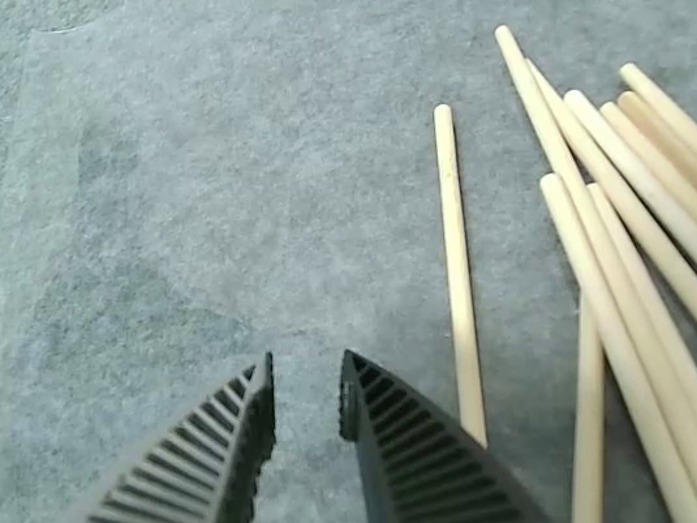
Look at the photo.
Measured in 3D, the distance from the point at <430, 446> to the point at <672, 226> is 9.3cm.
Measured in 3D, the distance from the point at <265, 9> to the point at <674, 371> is 20.5cm.
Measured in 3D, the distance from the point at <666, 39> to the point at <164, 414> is 18.8cm.
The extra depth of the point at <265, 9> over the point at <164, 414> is 6.9cm.
